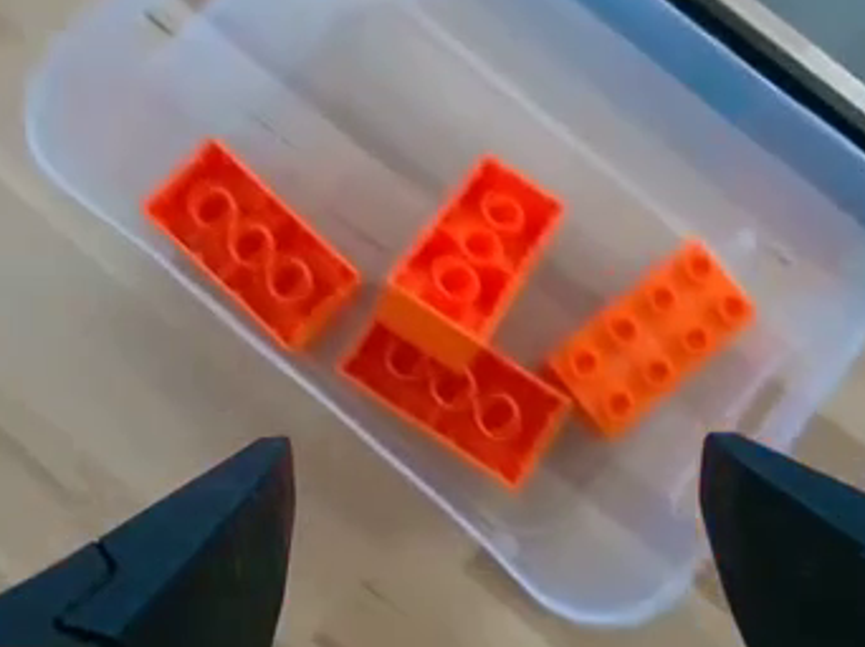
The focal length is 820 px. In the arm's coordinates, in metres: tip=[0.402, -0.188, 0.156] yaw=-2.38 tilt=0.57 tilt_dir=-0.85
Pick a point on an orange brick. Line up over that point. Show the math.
Orange brick: pixel (481, 405)
Spot straight below the gripper: (444, 488)
Offset right in the image ≈ 0.010 m
Offset up in the image ≈ 0.024 m
Image right, in the arm's axes = (cos(yaw), sin(yaw)) = (cos(-2.38), sin(-2.38)) = (-0.724, -0.690)
Image up, in the arm's axes = (-sin(yaw), cos(yaw)) = (0.690, -0.724)
Move = offset right * image right + offset up * image up = 0.010 * (-0.724, -0.690) + 0.024 * (0.690, -0.724) = (0.009, -0.024) m
Target = tip + move = (0.402, -0.188) + (0.009, -0.024) = (0.411, -0.212) m
Distance to move = sqrt(0.009^2 + (-0.024)^2) = 0.026 m
Lined up to begin with (within 0.02 m)? 0.026 >= 0.02, so no
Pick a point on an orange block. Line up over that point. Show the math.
Orange block: pixel (218, 211)
Spot straight below the gripper: (444, 488)
Offset right in the image ≈ -0.072 m
Offset up in the image ≈ 0.084 m
Image right, in the arm's axes = (cos(yaw), sin(yaw)) = (cos(-2.38), sin(-2.38)) = (-0.724, -0.690)
Image up, in the arm's axes = (-sin(yaw), cos(yaw)) = (0.690, -0.724)
Move = offset right * image right + offset up * image up = -0.072 * (-0.724, -0.690) + 0.084 * (0.690, -0.724) = (0.110, -0.011) m
Target = tip + move = (0.402, -0.188) + (0.110, -0.011) = (0.512, -0.199) m
Distance to move = sqrt(0.110^2 + (-0.011)^2) = 0.111 m
Lined up to begin with (within 0.02 m)? 0.111 >= 0.02, so no
